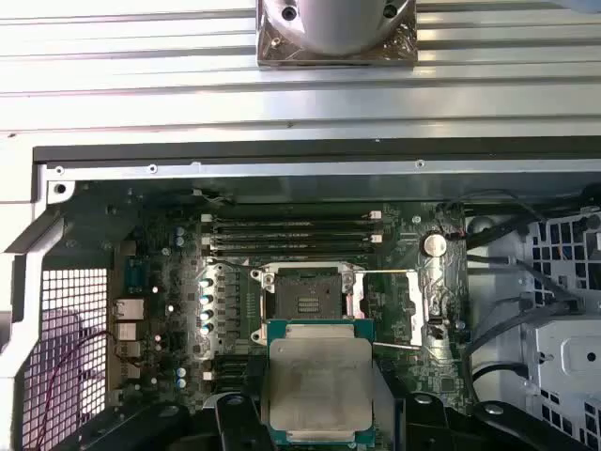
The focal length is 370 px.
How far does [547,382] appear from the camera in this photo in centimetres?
24.6

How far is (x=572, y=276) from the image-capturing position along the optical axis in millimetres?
288

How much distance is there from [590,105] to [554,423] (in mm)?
298

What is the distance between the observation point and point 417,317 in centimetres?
33.0

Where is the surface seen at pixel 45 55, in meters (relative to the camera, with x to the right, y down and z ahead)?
(-0.256, -0.176, 0.373)

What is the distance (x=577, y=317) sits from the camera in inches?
10.04

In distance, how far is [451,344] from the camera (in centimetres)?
32.8

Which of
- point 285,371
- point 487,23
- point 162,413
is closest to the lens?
point 162,413

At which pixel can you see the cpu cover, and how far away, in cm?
(418, 315), 33.0 cm

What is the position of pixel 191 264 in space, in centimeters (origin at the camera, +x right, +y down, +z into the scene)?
(-9.7, 3.2, 33.8)

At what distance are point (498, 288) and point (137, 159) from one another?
0.322m

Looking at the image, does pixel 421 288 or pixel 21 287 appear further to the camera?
pixel 421 288

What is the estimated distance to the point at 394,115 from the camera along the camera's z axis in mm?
368

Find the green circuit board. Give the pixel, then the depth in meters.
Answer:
(170, 283), 0.336 meters

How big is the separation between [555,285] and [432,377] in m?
0.128

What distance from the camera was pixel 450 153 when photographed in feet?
0.625

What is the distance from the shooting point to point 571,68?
1.208 ft

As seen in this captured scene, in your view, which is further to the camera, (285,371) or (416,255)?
(416,255)

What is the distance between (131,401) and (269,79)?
1.067 ft
